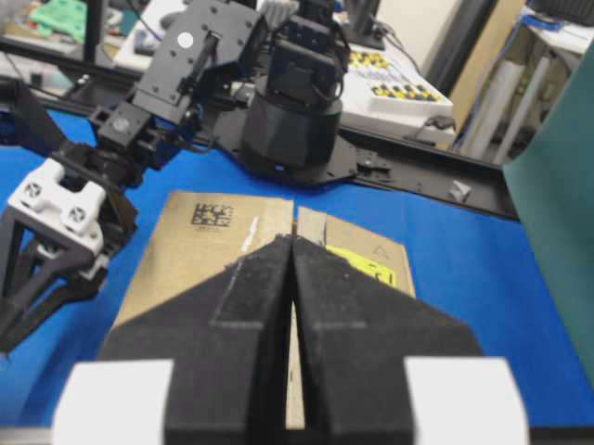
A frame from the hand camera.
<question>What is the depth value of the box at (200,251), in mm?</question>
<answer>436</answer>
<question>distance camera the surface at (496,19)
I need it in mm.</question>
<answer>3255</answer>
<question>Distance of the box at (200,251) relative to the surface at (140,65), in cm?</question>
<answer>82.4</answer>
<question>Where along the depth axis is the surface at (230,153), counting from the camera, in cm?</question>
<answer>80.3</answer>
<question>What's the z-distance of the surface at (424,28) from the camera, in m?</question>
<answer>3.547</answer>
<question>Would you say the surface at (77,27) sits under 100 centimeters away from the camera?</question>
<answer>No</answer>
